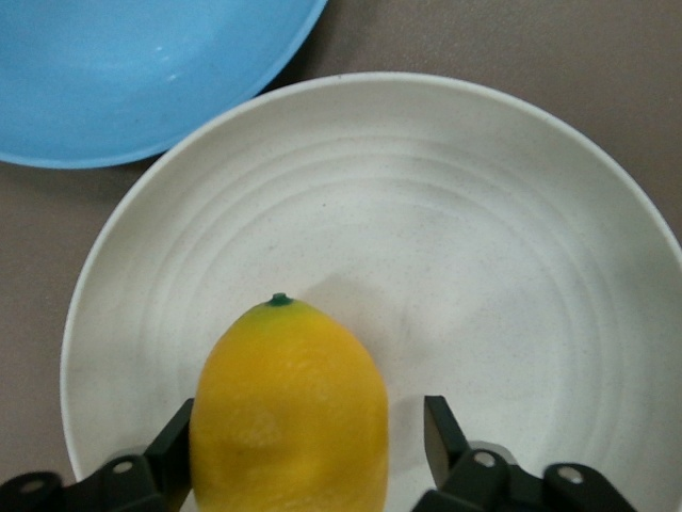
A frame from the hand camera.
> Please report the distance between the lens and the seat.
I can't see the seat here.
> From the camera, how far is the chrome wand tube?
I'd need a view that shows the chrome wand tube, and this one doesn't.
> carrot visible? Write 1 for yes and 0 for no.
0
